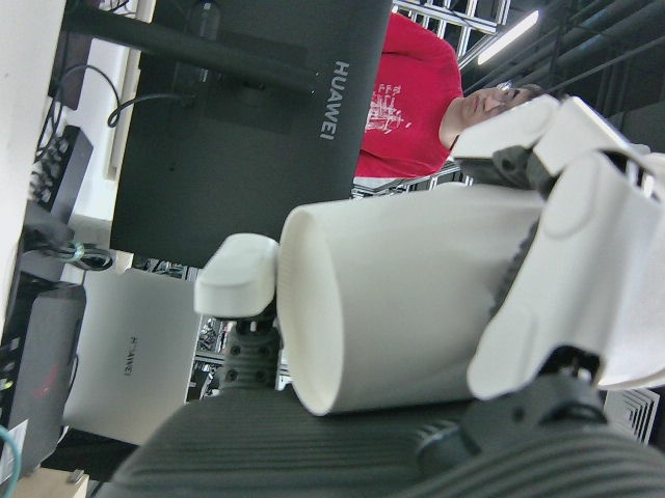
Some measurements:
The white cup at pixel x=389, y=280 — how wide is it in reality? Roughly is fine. 2 in
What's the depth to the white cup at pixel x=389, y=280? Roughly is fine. 4 in
